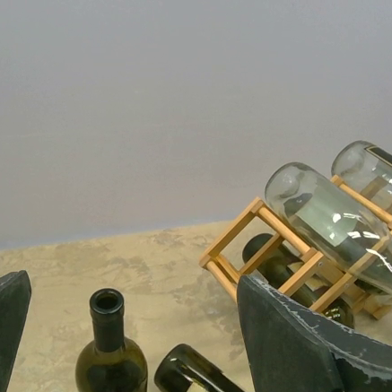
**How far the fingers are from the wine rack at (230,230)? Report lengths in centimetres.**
41.9 cm away.

